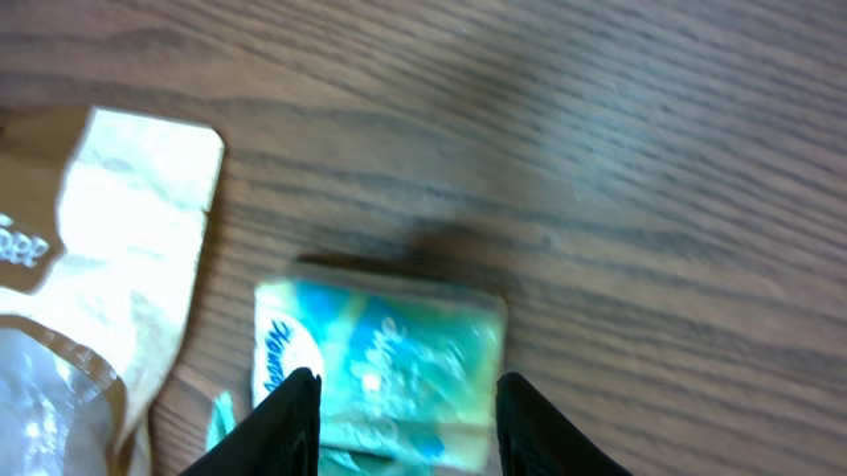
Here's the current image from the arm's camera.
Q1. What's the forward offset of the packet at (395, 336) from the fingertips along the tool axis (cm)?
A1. approximately 1.5 cm

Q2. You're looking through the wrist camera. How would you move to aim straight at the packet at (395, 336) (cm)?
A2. left by 0.6 cm, then up by 0.4 cm

